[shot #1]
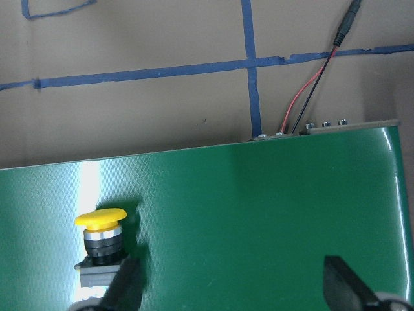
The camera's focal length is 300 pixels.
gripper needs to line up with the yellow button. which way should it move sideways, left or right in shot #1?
left

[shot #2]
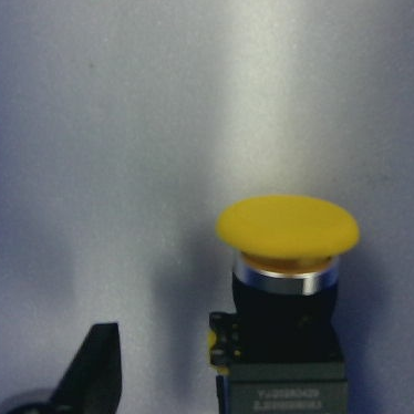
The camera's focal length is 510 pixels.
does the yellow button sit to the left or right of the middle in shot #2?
right

